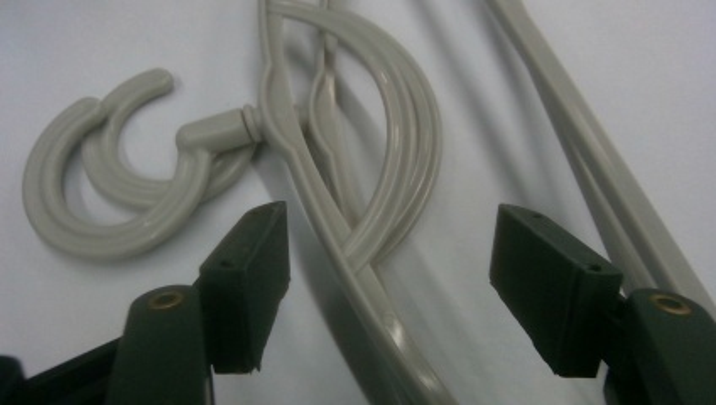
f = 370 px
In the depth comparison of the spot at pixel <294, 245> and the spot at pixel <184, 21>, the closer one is the spot at pixel <294, 245>.
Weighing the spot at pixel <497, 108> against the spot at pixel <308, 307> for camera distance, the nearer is the spot at pixel <308, 307>.
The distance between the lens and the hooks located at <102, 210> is 13.1 cm.
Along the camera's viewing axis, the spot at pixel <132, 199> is 13.0 cm out.
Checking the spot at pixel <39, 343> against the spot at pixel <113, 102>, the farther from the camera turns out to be the spot at pixel <113, 102>.
